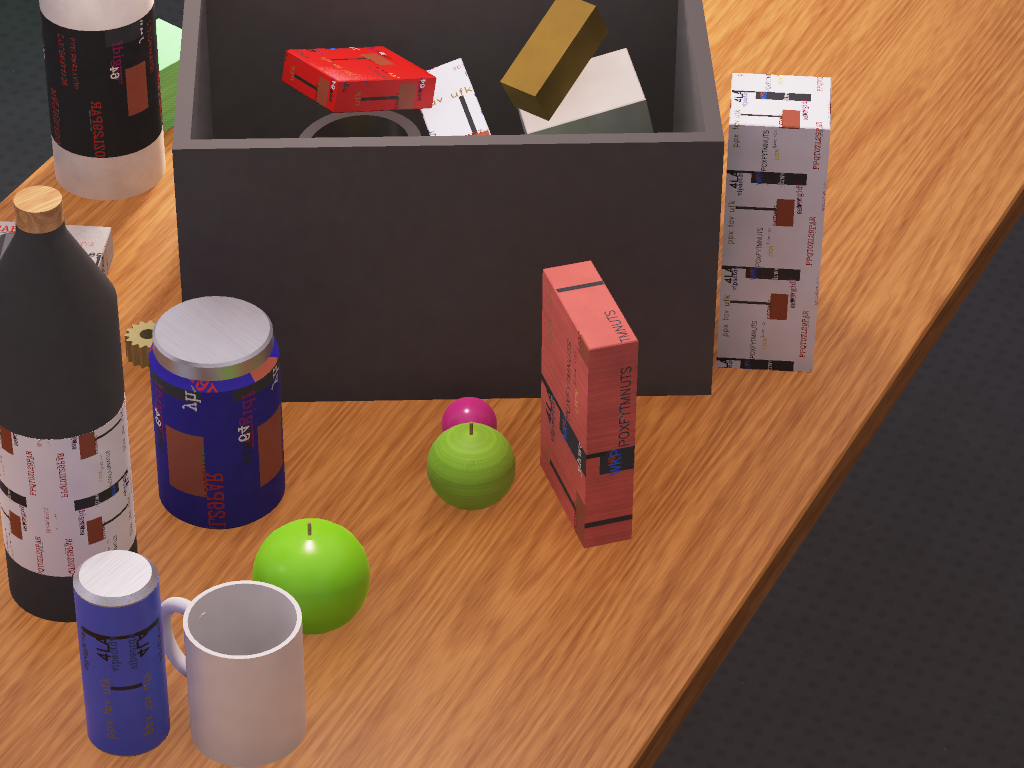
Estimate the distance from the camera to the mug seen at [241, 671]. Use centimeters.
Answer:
About 207cm
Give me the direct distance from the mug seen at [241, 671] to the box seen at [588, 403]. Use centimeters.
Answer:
About 31cm
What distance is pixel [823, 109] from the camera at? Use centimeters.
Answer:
About 235cm
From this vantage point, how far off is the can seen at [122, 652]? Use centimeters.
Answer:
About 207cm
